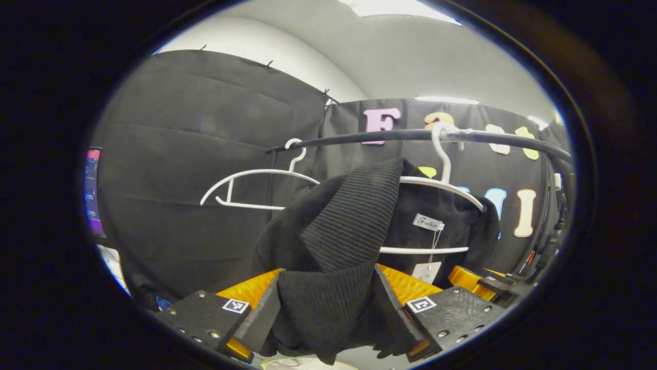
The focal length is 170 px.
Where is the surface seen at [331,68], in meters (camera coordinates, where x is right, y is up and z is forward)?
(0.063, 2.190, 2.012)

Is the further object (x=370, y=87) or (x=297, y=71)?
(x=370, y=87)

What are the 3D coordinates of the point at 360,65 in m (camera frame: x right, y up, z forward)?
(0.557, 2.361, 2.011)

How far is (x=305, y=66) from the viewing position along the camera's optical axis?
1.575 m

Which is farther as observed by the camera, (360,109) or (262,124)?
(360,109)

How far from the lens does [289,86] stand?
1033 mm

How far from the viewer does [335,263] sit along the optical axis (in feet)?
0.341

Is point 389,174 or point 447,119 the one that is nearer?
point 389,174

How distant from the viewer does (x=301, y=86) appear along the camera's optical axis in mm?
1128

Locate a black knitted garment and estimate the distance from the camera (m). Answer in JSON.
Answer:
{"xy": [354, 221], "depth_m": 0.116}

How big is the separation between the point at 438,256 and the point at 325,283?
171 mm

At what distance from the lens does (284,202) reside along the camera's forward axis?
1.065 meters

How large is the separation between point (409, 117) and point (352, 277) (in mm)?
1231

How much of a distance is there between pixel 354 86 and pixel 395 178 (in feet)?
11.219

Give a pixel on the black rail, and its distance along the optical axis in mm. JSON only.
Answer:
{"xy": [390, 135], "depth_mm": 232}

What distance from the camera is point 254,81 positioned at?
2.647 ft

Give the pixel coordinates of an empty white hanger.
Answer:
[256,180]

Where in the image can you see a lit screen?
(94, 190)

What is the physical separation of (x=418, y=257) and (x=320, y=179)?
3.664 feet

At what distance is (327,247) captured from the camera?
0.110 meters

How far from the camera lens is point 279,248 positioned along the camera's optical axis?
141mm
